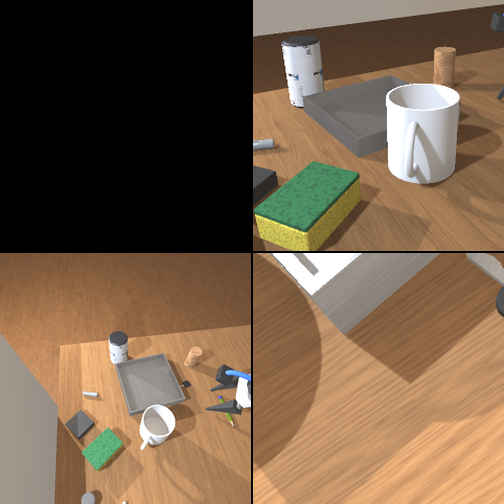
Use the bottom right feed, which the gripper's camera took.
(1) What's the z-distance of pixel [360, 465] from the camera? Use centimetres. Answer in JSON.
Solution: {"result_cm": 14.0}
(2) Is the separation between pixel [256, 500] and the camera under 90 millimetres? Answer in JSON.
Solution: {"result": false}
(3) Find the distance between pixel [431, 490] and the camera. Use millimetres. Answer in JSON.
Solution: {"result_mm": 131}
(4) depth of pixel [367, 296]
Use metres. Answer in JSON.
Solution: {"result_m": 0.148}
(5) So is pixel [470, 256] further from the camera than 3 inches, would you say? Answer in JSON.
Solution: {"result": true}
